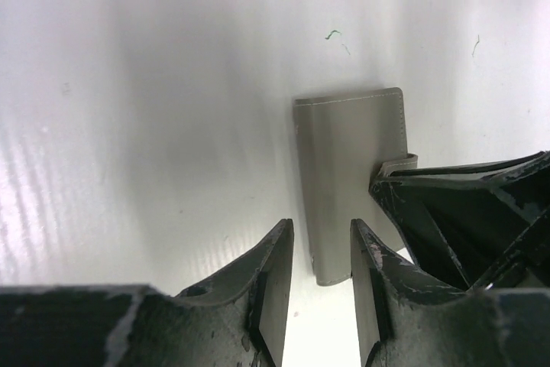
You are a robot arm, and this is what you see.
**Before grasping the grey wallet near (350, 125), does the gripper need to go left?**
no

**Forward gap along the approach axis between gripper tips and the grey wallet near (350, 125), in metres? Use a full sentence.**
Along the gripper's pointing direction, the grey wallet near (350, 125) lies ahead of the fingertips by 0.061 metres.

